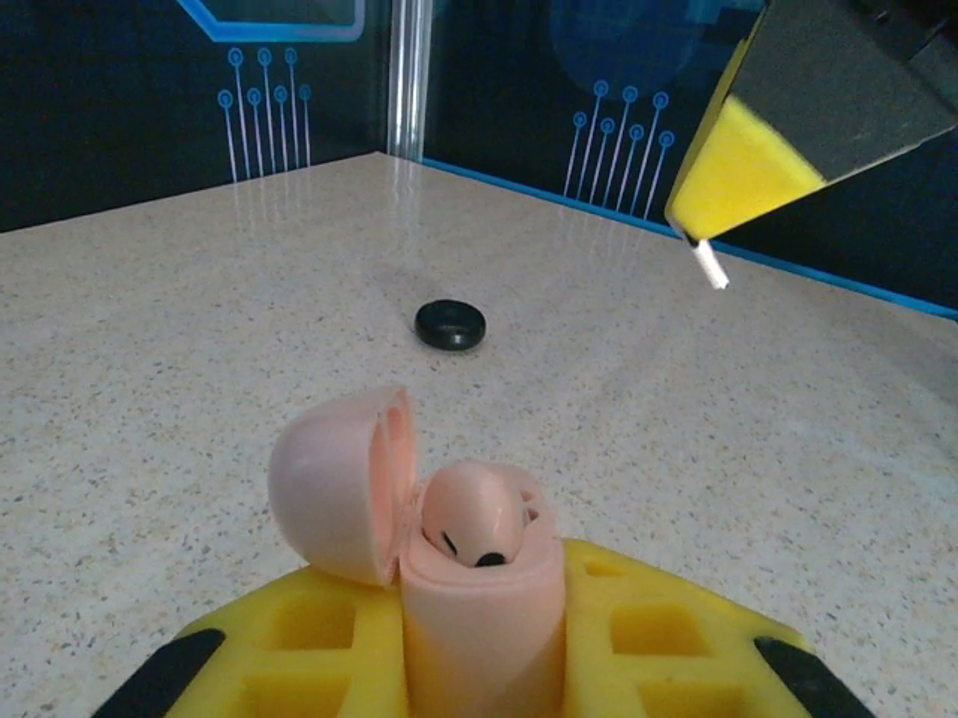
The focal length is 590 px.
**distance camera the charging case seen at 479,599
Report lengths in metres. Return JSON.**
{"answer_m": 0.062}

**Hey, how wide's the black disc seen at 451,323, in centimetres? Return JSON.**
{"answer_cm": 4.8}

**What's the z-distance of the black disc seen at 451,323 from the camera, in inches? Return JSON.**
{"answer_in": 15.3}

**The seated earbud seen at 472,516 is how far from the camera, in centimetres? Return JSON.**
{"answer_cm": 6.8}

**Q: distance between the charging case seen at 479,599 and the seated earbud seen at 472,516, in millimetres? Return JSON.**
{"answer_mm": 9}

